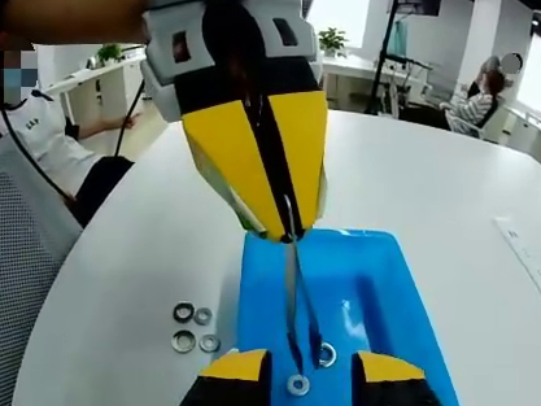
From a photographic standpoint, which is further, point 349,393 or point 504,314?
point 504,314

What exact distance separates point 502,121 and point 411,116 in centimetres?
209.8

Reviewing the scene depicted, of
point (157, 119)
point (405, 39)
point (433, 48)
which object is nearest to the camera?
point (405, 39)

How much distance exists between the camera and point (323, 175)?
0.287 feet

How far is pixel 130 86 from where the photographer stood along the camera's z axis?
2.828m

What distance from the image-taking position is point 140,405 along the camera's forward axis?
0.452 ft

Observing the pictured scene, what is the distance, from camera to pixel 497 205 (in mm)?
362

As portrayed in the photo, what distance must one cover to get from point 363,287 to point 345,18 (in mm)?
4296

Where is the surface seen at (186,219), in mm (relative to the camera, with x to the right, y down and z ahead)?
(-97, 18, 304)

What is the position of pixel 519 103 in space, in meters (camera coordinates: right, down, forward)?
(3.931, -1.828, 2.885)

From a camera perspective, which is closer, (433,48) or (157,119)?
(157,119)

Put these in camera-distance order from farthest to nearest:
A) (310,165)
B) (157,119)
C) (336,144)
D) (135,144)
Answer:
(157,119)
(135,144)
(336,144)
(310,165)

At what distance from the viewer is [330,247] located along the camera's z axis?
219mm

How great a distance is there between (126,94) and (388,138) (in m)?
3.226

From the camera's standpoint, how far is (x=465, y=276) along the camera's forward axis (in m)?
0.236

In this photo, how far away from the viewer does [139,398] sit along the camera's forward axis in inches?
5.58

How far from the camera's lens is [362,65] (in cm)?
212.5

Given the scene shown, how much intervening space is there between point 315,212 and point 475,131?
7.511ft

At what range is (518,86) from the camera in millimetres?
2718

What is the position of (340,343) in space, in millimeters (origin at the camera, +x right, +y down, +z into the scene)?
(51, 106, 183)

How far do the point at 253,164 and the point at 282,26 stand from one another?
0.253ft

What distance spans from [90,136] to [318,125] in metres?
1.168

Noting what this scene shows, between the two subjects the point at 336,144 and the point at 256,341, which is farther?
the point at 336,144
